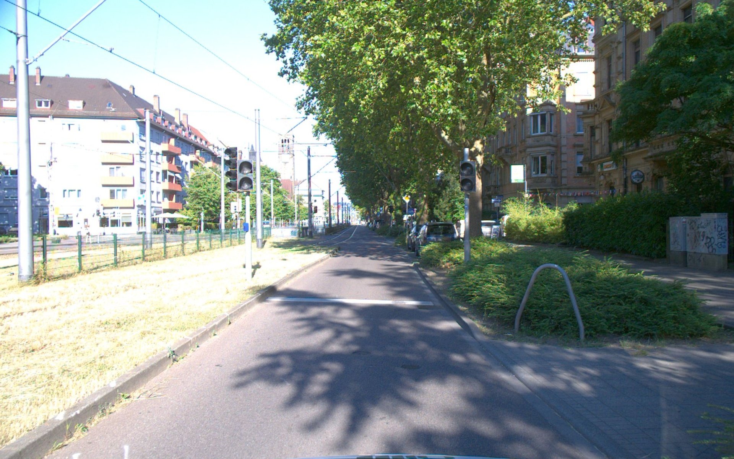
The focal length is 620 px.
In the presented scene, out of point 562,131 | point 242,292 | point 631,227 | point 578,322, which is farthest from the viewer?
point 562,131

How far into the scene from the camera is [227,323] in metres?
9.11

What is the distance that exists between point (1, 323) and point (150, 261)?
12757 millimetres

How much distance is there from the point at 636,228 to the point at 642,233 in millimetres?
388

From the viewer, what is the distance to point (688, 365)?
6.47 meters

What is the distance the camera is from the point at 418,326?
937cm

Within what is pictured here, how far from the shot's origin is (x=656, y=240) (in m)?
20.2

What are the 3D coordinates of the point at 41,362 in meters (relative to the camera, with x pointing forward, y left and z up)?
(6.26, 3.36, -1.32)

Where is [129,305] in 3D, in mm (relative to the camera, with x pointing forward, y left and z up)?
(10783, 4254, -1318)

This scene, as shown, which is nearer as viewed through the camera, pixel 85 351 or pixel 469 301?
pixel 85 351

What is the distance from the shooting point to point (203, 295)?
1183 centimetres

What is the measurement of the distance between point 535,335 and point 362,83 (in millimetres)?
12353

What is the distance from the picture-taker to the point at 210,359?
679 centimetres

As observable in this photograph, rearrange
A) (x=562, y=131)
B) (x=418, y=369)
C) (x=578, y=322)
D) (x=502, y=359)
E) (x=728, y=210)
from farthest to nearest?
1. (x=562, y=131)
2. (x=728, y=210)
3. (x=578, y=322)
4. (x=502, y=359)
5. (x=418, y=369)

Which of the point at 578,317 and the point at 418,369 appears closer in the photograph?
the point at 418,369

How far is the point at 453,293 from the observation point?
42.3 feet

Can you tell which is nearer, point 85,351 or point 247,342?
point 85,351

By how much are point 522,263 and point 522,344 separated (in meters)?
3.25

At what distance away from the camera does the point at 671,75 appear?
1487cm

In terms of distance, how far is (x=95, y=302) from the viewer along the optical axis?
1148 centimetres

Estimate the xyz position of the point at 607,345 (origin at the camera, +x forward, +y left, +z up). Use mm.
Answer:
(7542, -2860, -1394)

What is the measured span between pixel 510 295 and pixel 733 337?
2.88 metres

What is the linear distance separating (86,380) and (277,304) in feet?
18.7
